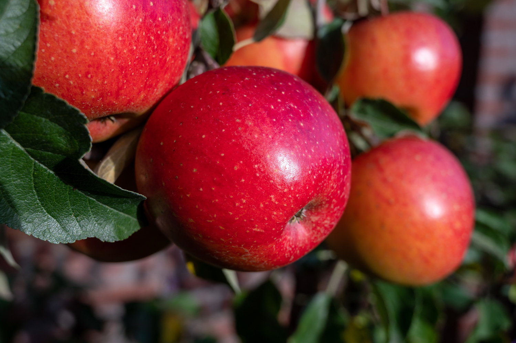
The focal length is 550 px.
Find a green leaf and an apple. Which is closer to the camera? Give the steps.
Green leaf: pixel (383, 117), depth ≈ 25.9 cm
Apple: pixel (245, 167), depth ≈ 18.7 cm
Comparison: 18.7 < 25.9
Closer: apple
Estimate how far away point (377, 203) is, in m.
0.251
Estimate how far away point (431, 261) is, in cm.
25.6
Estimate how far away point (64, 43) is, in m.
0.176
